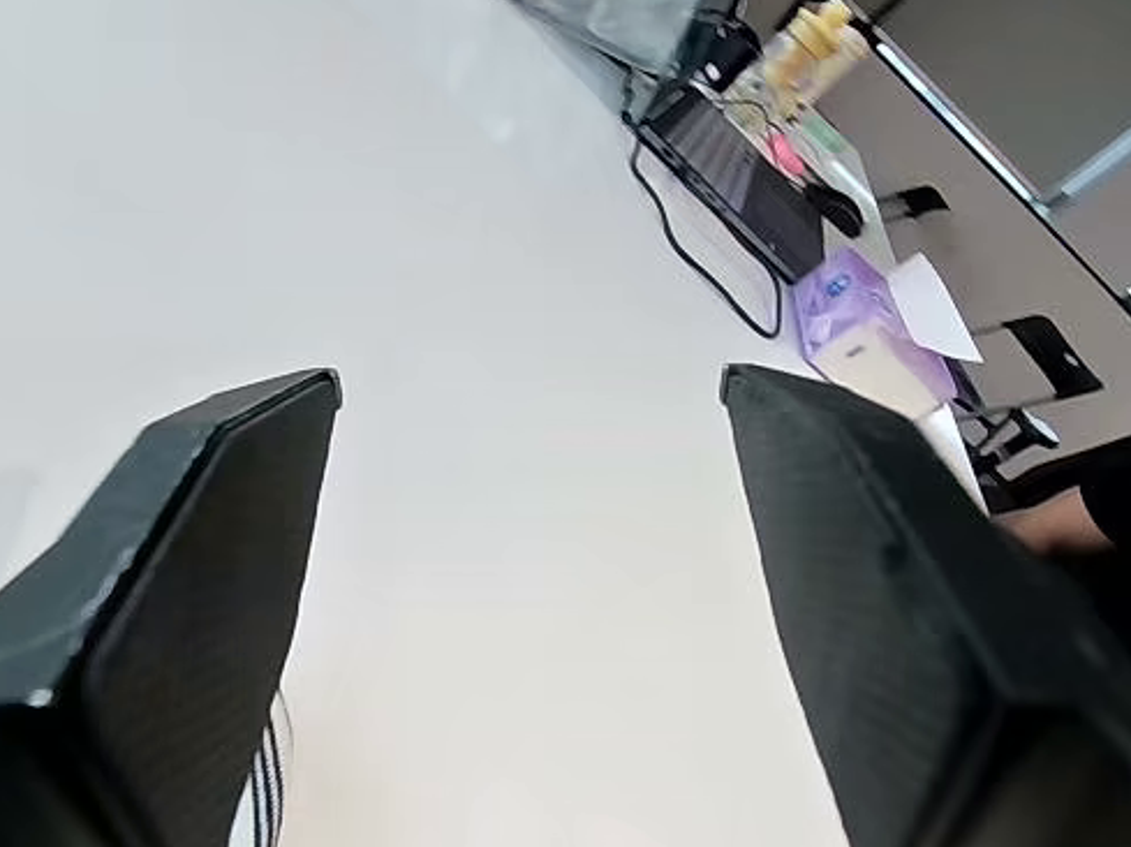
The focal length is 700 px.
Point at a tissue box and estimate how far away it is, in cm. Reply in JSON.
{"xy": [880, 334], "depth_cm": 50.9}
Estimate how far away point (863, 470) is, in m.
0.067
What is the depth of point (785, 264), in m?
0.650
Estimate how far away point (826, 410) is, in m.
0.077
